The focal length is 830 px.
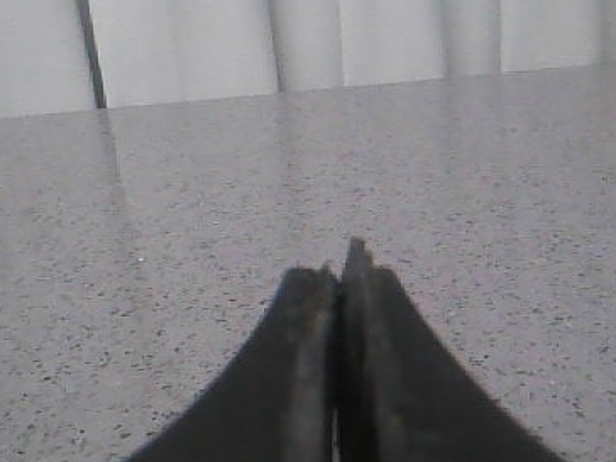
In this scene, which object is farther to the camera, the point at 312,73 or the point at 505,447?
the point at 312,73

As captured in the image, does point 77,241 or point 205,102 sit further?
point 205,102

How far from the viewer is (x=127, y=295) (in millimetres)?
390

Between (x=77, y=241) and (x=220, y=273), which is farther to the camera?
(x=77, y=241)

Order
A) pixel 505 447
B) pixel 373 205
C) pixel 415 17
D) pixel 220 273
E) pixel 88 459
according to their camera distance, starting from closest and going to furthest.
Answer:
1. pixel 505 447
2. pixel 88 459
3. pixel 220 273
4. pixel 373 205
5. pixel 415 17

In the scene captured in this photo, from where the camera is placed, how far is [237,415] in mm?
77

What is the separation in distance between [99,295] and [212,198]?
0.118 metres

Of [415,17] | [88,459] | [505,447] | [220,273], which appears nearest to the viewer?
[505,447]

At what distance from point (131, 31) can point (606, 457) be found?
1.835 feet

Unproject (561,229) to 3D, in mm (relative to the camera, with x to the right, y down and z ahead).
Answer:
(121, -1, 396)

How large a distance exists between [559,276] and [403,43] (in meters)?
0.380

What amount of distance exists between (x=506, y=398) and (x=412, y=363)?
0.210 metres

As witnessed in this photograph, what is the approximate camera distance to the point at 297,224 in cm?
44.4

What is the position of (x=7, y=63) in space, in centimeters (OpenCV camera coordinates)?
(-25.8, -14.4, 71.6)

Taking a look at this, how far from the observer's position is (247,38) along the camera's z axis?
69.3 cm

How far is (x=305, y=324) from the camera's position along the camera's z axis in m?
0.096

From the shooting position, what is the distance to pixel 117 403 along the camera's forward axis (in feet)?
1.022

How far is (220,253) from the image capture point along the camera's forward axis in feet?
1.382

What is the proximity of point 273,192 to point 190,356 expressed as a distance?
17.7 centimetres

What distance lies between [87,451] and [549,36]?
53.2 centimetres

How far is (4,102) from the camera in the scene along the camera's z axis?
0.731m

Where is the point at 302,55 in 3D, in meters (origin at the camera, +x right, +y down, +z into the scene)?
(-0.005, -0.153, 0.710)

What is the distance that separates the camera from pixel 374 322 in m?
0.095
